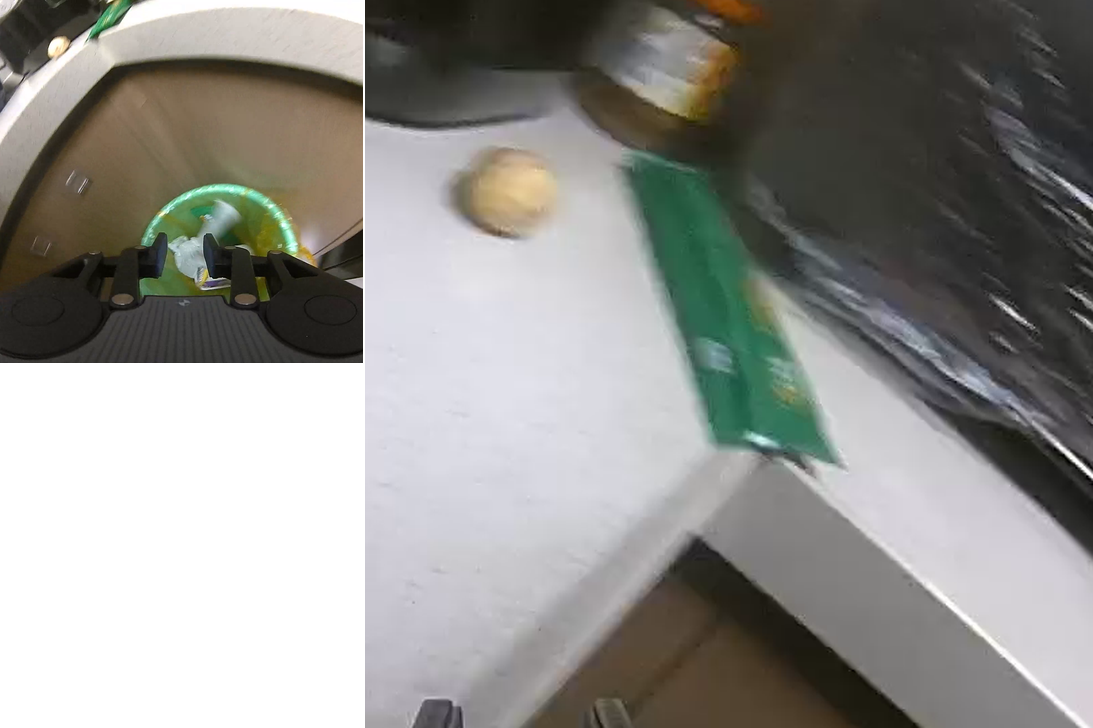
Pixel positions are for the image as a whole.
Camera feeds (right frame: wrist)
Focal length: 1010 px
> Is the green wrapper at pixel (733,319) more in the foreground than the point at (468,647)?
No
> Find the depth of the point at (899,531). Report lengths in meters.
0.426 meters
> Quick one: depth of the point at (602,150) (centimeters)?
59.5 centimeters
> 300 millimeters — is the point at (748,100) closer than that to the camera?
No
